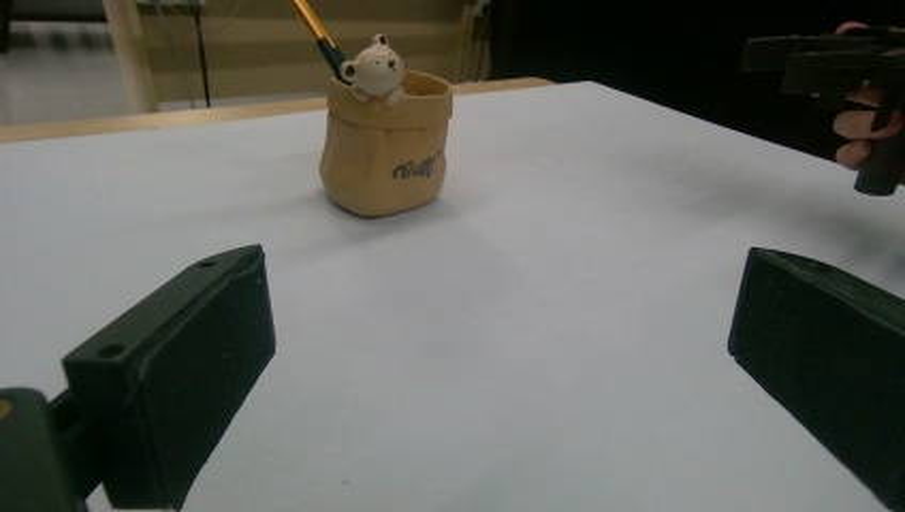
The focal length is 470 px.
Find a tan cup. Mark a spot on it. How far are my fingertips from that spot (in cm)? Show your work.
Where the fingertips would meet: pixel (493, 264), depth ≈ 11.2 cm
Tan cup: pixel (385, 144), depth ≈ 27.2 cm
Forward = object depth − fingertip depth = 27.2 − 11.2 = 16.0 cm
Right of the fingertips ≈ -4.9 cm
Down from the fingertips ≈ -6.8 cm
Straight-line distance = √(forward² + right² + down²) = √(16.0² + (-4.9)² + (-6.8)²) = 18.1 cm
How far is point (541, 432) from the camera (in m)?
0.183
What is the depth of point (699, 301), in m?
0.269
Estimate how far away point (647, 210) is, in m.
0.363
